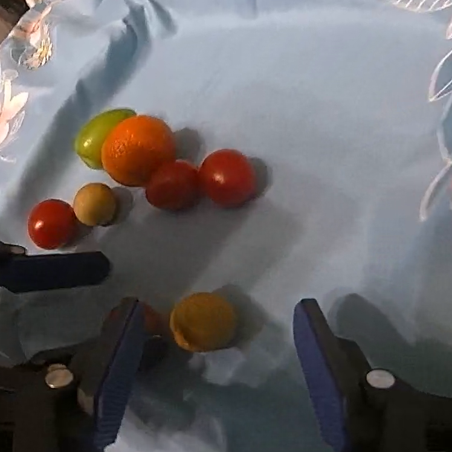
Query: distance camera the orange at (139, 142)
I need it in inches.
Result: Approx. 7.3 inches.
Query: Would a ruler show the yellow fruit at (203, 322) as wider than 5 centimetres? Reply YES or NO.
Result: NO.
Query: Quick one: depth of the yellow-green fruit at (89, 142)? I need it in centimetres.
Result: Approx. 21.5 centimetres.
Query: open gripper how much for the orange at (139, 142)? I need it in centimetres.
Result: Approx. 4.1 centimetres.
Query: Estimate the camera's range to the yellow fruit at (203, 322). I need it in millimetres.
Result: Approx. 137 millimetres.
